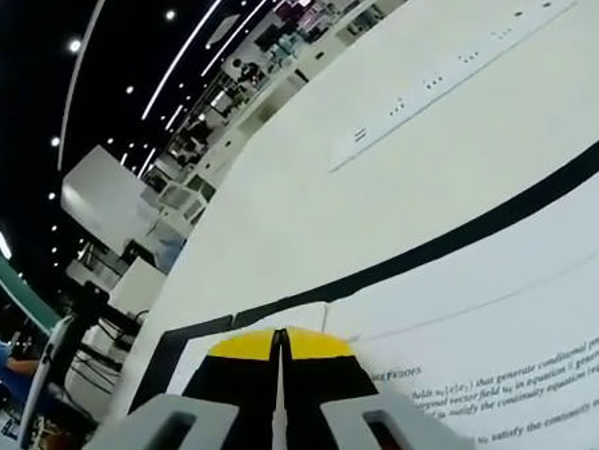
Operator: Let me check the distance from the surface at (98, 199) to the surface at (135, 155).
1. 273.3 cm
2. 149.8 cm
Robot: 2
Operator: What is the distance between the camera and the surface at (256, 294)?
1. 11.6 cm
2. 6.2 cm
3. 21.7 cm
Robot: 3
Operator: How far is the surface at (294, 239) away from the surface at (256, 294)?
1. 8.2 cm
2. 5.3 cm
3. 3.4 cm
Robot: 2
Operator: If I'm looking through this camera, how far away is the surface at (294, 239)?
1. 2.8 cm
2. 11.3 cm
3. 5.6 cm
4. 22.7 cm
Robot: 4
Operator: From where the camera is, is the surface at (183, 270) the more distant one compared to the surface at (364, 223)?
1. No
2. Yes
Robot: 2
